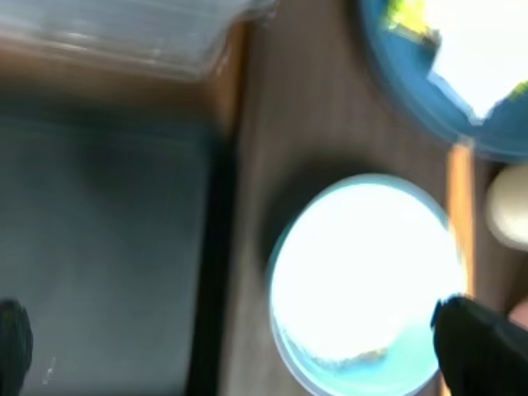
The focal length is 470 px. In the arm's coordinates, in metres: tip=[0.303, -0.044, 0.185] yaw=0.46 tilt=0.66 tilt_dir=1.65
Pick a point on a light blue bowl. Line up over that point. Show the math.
Light blue bowl: at (368, 385)
Going straight down, the gripper lands at: (136, 257)
Offset right in the picture ~ 0.140 m
Offset up in the picture ~ -0.076 m
Picture right, in the arm's axes = (cos(yaw), sin(yaw)) = (cos(0.46), sin(0.46)) = (0.896, 0.444)
Picture up, in the arm's axes = (-sin(yaw), cos(yaw)) = (-0.444, 0.896)
Move = offset right * picture right + offset up * picture up = 0.140 * (0.896, 0.444) + (-0.076) * (-0.444, 0.896) = (0.159, -0.006) m
Target = tip + move = (0.303, -0.044) + (0.159, -0.006) = (0.462, -0.050) m
Distance to move = sqrt(0.159**2 + (-0.006)**2) = 0.159 m
Already lined up (within 0.02 m)? 0.159 >= 0.02, so no
